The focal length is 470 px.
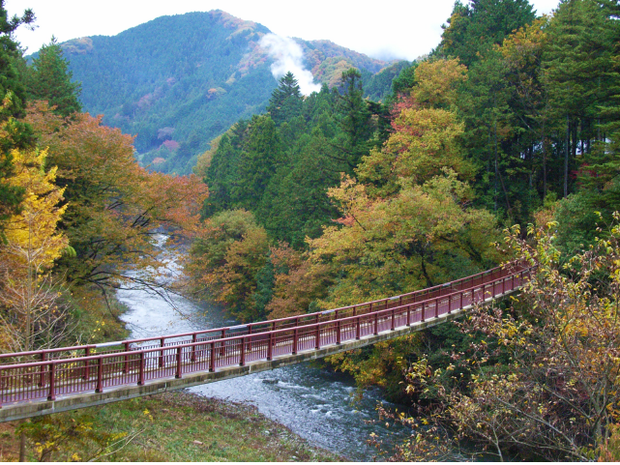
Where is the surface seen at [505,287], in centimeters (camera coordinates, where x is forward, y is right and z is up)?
(2029, 843, -238)

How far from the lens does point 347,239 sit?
24.0m

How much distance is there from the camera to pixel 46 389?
10.3m

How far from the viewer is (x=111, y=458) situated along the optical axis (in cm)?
1342

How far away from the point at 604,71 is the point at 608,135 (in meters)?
7.17

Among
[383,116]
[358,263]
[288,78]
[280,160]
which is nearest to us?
[358,263]

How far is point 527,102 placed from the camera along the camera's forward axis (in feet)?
100

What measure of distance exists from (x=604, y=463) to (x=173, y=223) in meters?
22.1

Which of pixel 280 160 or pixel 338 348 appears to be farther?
pixel 280 160

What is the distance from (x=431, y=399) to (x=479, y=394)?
501 inches

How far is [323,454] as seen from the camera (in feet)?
54.1

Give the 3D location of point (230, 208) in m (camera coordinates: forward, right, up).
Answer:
(52.05, -8.70, 2.66)

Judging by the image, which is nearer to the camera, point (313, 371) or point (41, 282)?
point (41, 282)

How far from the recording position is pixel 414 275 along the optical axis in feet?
78.7

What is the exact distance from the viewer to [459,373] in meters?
20.3

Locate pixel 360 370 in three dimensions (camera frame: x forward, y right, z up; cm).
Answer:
(2308, 247, -676)

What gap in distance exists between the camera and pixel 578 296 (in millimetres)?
8812

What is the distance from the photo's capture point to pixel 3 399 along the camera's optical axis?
9673mm

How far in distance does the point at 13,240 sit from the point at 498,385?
48.1 feet

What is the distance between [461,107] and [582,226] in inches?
509

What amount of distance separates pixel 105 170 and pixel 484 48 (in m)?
28.2

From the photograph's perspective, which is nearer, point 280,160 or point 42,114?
point 42,114

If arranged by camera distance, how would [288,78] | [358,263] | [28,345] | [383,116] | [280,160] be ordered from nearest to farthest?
1. [28,345]
2. [358,263]
3. [383,116]
4. [280,160]
5. [288,78]
